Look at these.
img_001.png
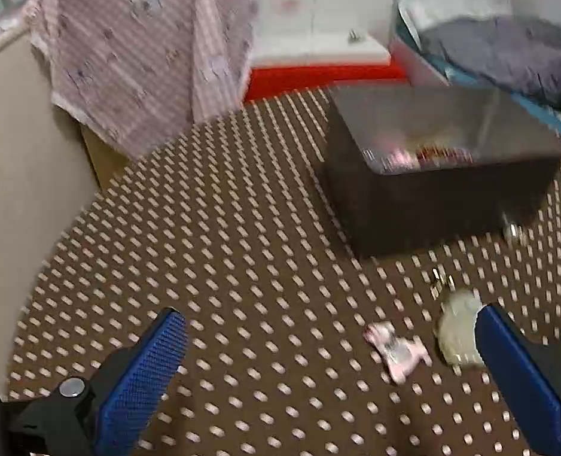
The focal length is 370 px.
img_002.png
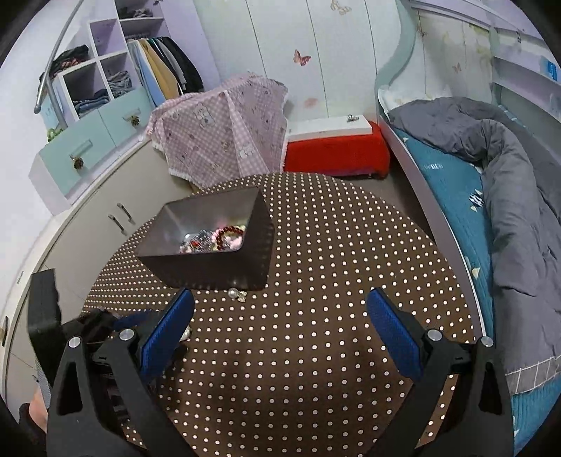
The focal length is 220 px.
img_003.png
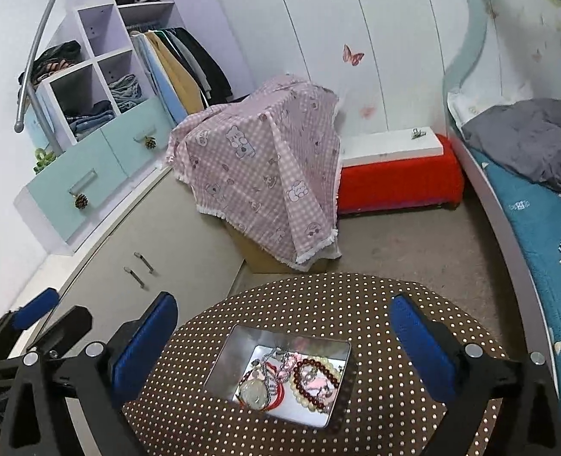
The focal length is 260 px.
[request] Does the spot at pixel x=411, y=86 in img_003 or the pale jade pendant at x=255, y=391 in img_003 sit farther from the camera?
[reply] the spot at pixel x=411, y=86 in img_003
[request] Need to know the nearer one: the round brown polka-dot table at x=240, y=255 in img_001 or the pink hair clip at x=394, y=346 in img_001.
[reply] the pink hair clip
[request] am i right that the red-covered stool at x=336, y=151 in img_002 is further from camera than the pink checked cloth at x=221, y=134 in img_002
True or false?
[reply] true
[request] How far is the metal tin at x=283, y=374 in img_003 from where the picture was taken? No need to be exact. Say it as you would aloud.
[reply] two hundred ninety-two millimetres
